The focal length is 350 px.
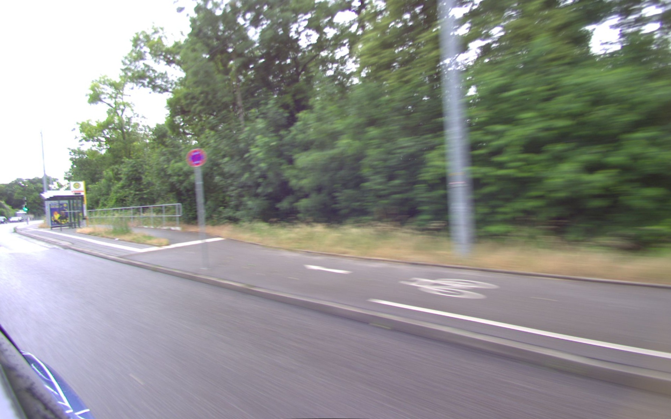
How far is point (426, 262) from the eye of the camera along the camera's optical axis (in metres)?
7.44

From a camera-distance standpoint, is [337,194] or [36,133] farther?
[36,133]

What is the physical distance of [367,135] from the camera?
11.2 m

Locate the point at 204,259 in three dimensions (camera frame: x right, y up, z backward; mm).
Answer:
(-3587, -1407, -9932)

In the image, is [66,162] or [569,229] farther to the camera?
[66,162]

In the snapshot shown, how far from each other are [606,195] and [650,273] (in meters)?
3.14

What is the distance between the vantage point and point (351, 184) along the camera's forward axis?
12.8 metres

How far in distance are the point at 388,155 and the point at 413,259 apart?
3.68m

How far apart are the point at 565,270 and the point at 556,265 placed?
0.29 m

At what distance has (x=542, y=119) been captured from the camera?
289 inches

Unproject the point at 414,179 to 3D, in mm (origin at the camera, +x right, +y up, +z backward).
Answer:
(2322, 782, -9625)

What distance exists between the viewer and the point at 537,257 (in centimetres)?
652

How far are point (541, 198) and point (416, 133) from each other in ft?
12.9

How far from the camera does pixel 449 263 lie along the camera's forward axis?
7208 mm

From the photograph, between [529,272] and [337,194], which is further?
[337,194]

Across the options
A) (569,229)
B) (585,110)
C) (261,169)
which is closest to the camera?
(585,110)

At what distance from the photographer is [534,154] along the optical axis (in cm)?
742

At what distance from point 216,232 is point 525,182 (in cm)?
1305

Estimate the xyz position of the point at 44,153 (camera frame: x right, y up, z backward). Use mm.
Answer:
(-26414, 4976, -32259)

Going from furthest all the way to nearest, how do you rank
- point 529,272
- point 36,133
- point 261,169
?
point 36,133, point 261,169, point 529,272

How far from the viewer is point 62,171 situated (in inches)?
1843

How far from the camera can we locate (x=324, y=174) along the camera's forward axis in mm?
12725

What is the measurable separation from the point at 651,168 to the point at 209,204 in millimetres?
18012
